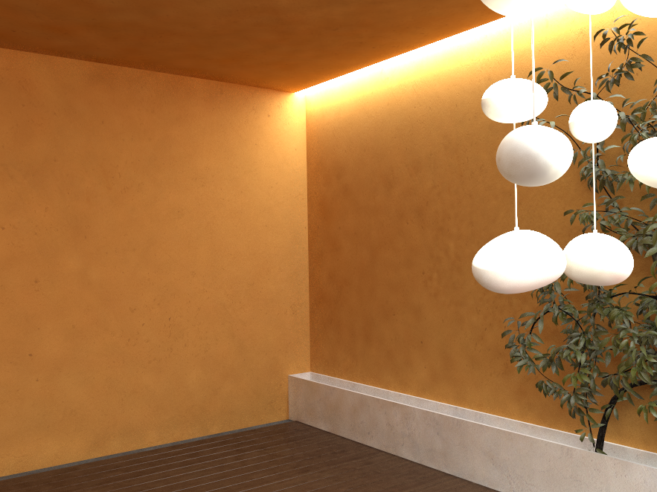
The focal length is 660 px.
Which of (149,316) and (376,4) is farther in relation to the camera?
(149,316)

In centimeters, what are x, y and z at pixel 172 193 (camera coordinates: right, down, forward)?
(-127, -43, 537)

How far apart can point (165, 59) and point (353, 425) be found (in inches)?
126

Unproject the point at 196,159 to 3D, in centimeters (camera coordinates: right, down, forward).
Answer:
(-111, -72, 550)

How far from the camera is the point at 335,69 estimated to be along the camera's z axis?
210 inches

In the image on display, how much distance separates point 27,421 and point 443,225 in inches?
130

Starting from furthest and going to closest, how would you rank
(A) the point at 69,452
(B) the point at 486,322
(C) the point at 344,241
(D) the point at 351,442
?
1. (C) the point at 344,241
2. (D) the point at 351,442
3. (A) the point at 69,452
4. (B) the point at 486,322

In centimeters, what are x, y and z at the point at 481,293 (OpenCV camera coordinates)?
(105, 32, 455)

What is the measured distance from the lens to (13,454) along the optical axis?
15.1 feet

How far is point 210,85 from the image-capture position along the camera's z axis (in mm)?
5591

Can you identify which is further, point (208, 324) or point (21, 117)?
point (208, 324)

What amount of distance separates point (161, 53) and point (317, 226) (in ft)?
6.80

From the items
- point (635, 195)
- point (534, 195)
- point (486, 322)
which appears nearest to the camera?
point (635, 195)

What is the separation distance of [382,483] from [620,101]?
2.75 meters

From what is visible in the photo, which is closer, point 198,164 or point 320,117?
point 198,164

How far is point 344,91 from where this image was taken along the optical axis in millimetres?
5713

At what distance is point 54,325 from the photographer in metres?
4.80

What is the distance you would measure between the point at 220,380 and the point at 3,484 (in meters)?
1.81

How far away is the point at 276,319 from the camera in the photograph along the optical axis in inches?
234

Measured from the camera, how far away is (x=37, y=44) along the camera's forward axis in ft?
15.0

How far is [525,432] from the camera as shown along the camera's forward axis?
13.9ft

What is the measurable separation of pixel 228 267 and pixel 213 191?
67cm

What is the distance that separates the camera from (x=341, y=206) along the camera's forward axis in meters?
5.77
